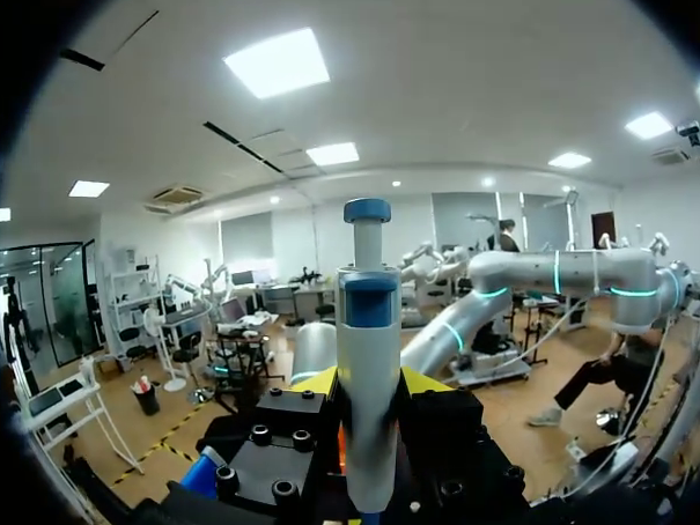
| viewer distance to the pipette at (x=367, y=323) (cm) | 8 |
| nearer of the surface at (x=279, y=150) and the surface at (x=303, y=220) | surface at (x=279, y=150) |
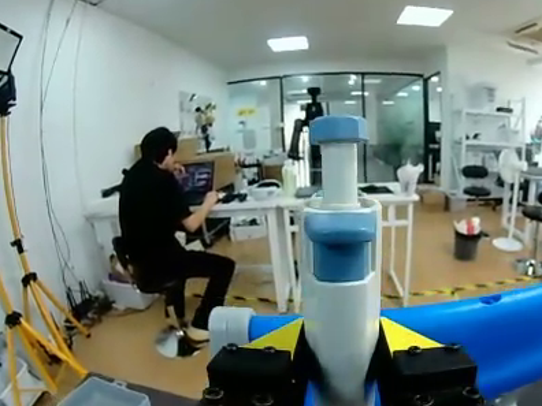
| viewer distance to the surface at (x=278, y=286) (cm) | 179 |
| nearer of the blue pipette stand at (x=512, y=335) and the surface at (x=460, y=185) | blue pipette stand at (x=512, y=335) |
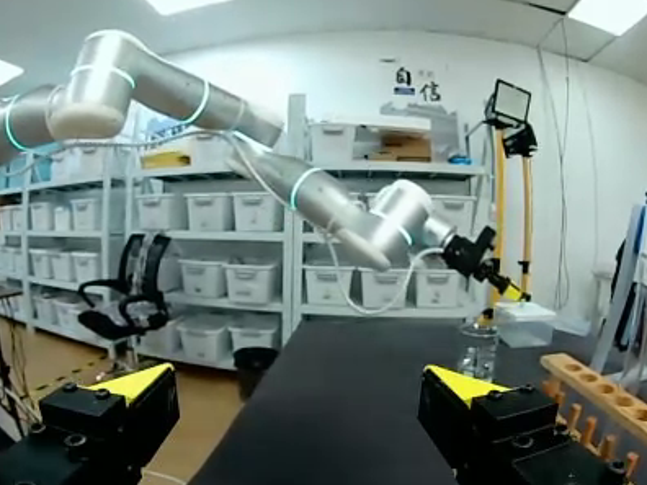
| viewer distance to the surface at (x=356, y=82) (cm) | 242 |
| nearer of the surface at (x=290, y=381) and the surface at (x=156, y=271) | surface at (x=290, y=381) |
